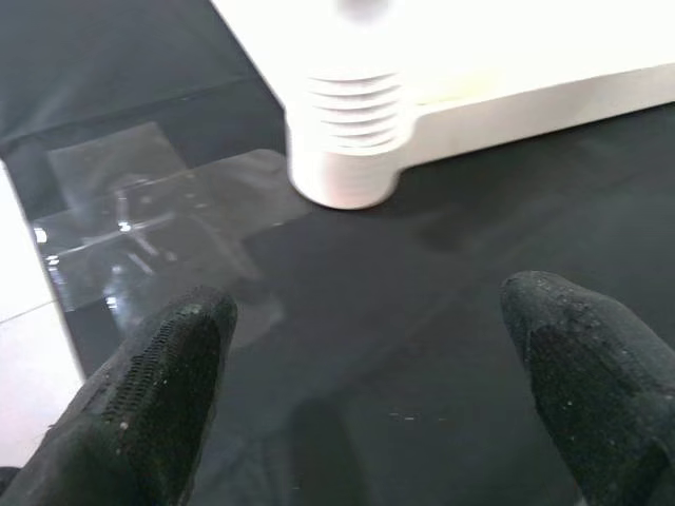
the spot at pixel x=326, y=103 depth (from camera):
17.1 cm
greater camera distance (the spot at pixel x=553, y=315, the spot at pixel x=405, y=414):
The spot at pixel x=405, y=414
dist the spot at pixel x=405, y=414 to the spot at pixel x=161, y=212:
13.8 cm
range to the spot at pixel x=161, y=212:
19.7 cm
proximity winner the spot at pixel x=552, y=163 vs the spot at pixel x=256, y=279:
The spot at pixel x=256, y=279
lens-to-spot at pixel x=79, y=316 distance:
16.4 cm
